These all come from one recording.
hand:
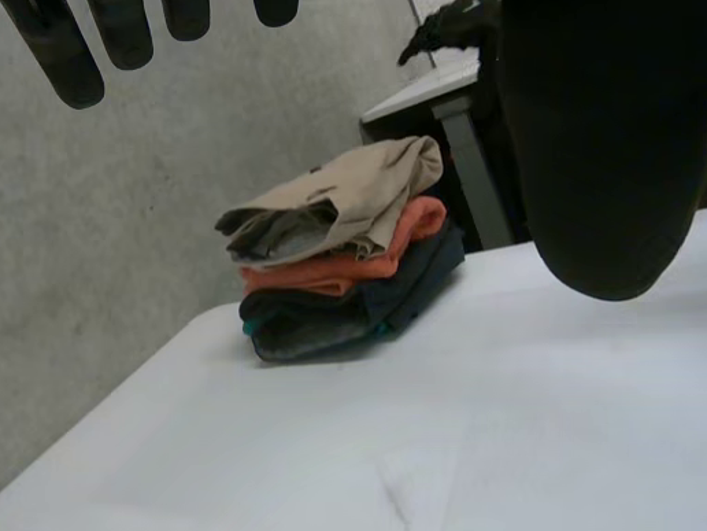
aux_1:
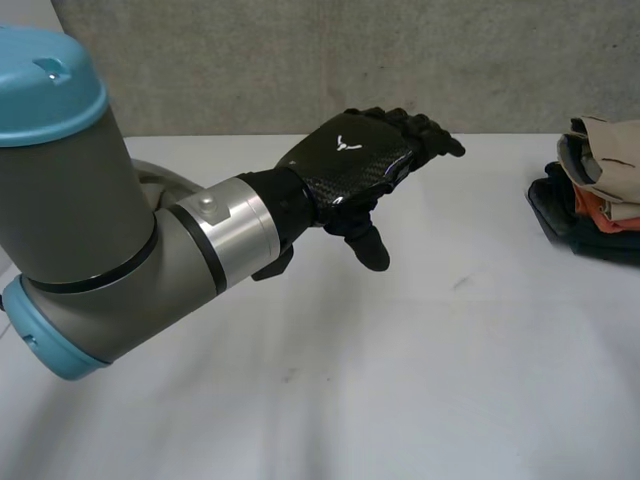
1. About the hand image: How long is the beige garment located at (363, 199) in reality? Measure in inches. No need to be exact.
11 inches
